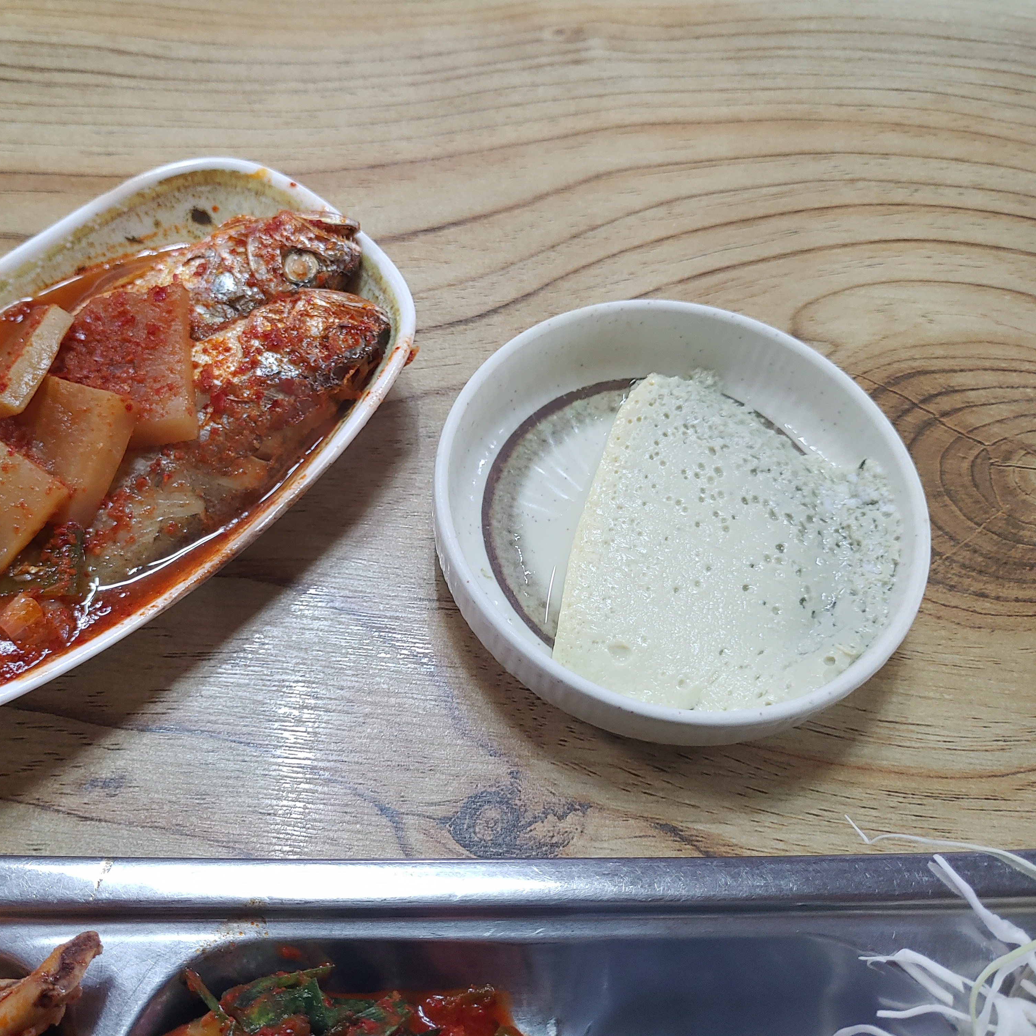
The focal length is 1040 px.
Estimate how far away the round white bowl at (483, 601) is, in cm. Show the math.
Edge pixels: (435, 521), (929, 521)
True span ~ 12.6 cm
Span in the image = 929 - 435 = 494 px
Depth = focal length * true span / span in the image = 1040 * 12.6 / 494 = 26.5 cm
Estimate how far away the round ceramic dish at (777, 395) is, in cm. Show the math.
Edge pixels: (434, 521), (929, 521)
True span ~ 12.6 cm
Span in the image = 929 - 434 = 495 px
Depth = focal length * true span / span in the image = 1040 * 12.6 / 495 = 26.5 cm
